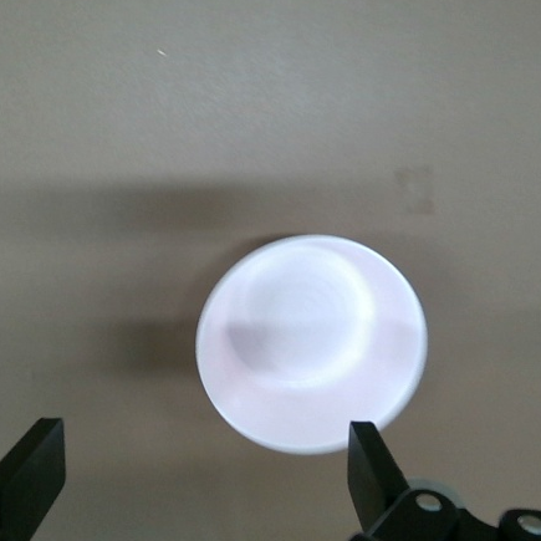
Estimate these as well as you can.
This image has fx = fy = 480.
Would you say the pink bowl at (311, 343) is left or right of the gripper?
Right.
How much reach is still needed along the approach axis to get level with the pink bowl at (311, 343)? Roughly is fine.
133 mm.
